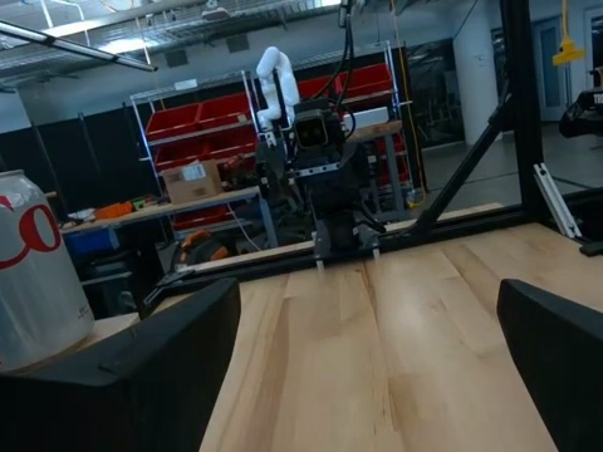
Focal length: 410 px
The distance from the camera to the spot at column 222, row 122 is 3.98 metres.
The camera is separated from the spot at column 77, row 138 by 4.44 metres.
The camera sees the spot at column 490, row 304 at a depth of 0.49 metres.
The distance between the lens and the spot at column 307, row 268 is 0.78 metres.
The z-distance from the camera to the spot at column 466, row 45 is 4.82 metres.
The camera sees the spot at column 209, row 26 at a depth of 4.88 metres.
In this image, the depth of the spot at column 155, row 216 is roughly 2.93 metres.
